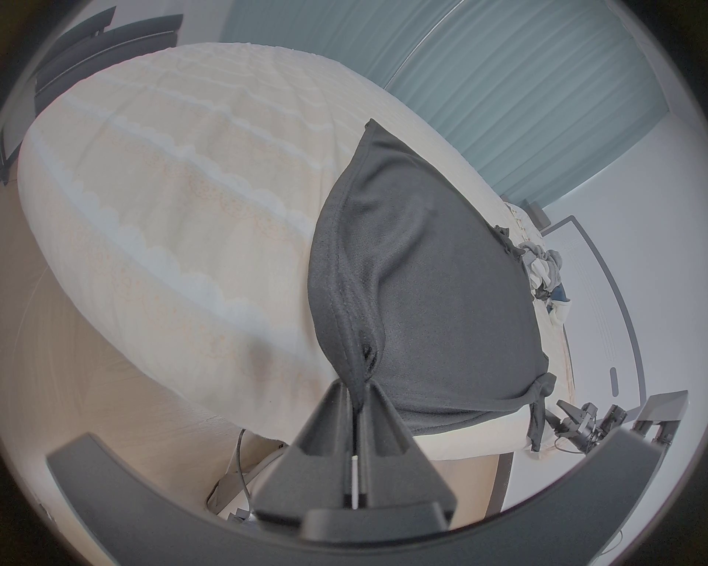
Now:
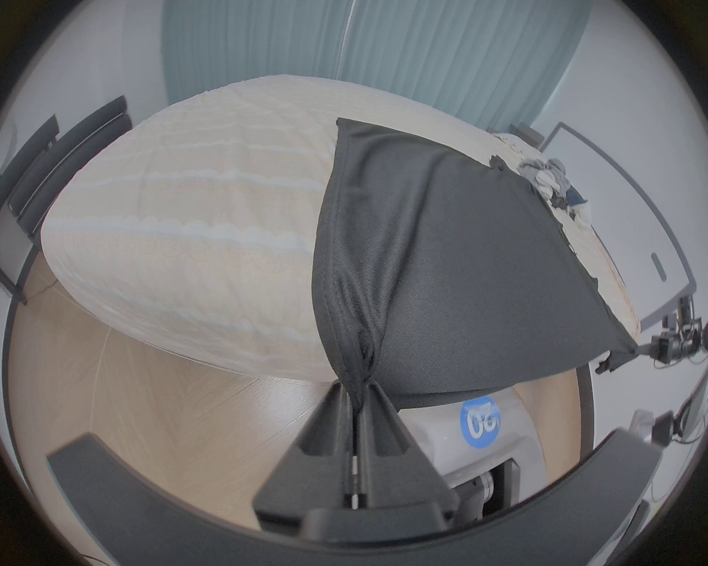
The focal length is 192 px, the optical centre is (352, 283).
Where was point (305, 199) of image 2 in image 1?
[249, 222]
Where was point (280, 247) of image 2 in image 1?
[181, 290]
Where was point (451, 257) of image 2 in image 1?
[408, 358]
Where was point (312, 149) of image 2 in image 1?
[303, 151]
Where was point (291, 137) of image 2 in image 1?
[288, 126]
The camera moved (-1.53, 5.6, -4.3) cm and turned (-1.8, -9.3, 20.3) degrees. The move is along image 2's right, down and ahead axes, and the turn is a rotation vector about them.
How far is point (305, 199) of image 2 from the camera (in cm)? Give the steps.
Match in image 1: (249, 222)
Lens distortion: too large to triangulate
Depth by eye ≈ 16.5 cm
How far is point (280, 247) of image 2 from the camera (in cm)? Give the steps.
Match in image 1: (181, 290)
Lens distortion: too large to triangulate
Depth by eye ≈ 13.5 cm
